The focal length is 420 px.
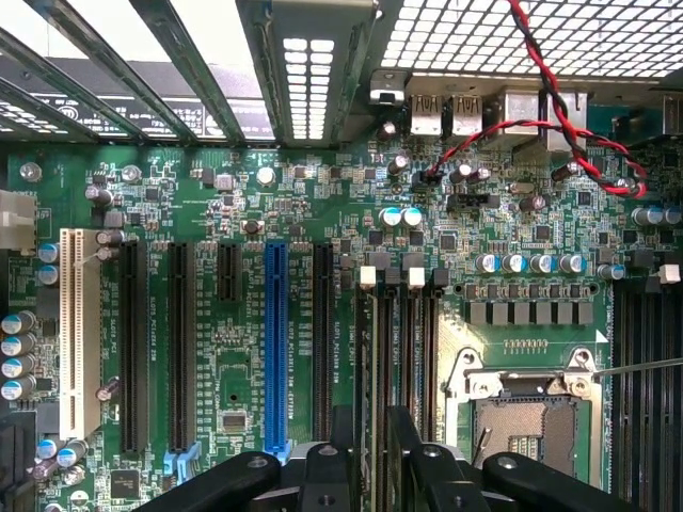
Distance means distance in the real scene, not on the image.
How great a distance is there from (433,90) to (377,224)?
0.201 ft

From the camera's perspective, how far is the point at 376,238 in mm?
192

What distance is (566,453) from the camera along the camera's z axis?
0.199 meters

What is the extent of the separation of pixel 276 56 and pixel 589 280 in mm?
177

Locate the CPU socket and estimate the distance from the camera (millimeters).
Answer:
(524, 415), 197 millimeters

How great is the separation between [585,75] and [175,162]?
171 millimetres

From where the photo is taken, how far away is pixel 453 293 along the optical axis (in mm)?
196

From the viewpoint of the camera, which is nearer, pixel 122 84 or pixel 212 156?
pixel 122 84

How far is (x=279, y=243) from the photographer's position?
18.1cm

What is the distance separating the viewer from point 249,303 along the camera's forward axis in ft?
0.619

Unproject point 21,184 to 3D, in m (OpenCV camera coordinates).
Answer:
(-0.138, -0.033, 0.179)

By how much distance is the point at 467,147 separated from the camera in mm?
194

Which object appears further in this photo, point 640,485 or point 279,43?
point 640,485

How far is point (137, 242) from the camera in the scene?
17.6 centimetres

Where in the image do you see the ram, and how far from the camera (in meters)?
(375, 357), 0.188 meters

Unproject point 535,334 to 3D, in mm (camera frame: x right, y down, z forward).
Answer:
(92, 35, 198)

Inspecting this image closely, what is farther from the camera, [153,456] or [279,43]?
[153,456]

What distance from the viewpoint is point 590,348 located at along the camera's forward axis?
0.200m

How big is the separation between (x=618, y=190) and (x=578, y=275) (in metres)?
0.115
